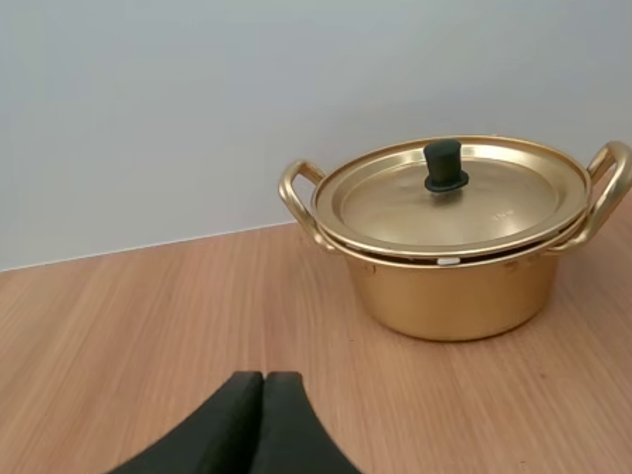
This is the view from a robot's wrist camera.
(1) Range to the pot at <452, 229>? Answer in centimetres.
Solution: 30 centimetres.
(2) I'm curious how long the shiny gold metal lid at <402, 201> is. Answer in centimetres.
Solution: 16 centimetres.
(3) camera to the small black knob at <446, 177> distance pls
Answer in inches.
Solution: 13 inches.
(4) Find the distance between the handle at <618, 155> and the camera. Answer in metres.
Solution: 0.30 metres.
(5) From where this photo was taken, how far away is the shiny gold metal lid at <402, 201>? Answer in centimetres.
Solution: 33 centimetres.
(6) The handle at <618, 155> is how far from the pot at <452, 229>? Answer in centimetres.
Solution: 10 centimetres.
